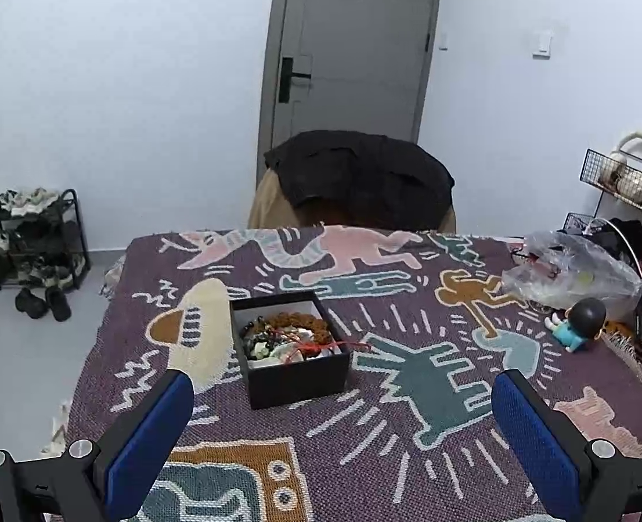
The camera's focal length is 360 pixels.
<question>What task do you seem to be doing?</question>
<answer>Possibly picking beaded items from a box</answer>
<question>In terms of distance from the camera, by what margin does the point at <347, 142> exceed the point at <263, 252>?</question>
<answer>246 mm</answer>
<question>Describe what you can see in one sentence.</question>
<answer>Two blue-padded gripper fingers reach toward an open black box of beaded items on a patterned purple cloth, with a gray door, a shoe rack, a chair draped in dark fabric and a small figurine around it.</answer>
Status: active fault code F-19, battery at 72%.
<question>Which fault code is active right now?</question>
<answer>F-19</answer>
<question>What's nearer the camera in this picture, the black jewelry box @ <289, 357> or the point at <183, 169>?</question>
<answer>the black jewelry box @ <289, 357></answer>
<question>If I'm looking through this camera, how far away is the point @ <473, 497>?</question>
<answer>254 mm</answer>
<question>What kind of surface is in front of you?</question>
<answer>It is a table covered with a purple woven cloth decorated with colorful figures.</answer>
